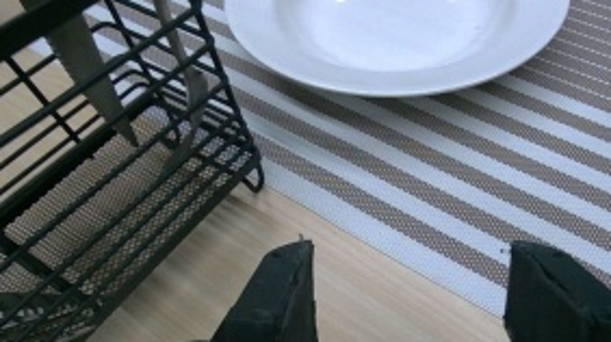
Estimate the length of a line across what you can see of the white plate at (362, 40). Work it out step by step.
Real span ≈ 16.9 cm
Opposite edges: (241, 41), (547, 41)
Apparent span = 547 − 241 = 306 px
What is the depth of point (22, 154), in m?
0.272
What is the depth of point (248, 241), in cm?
23.7
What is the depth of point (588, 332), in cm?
7.0
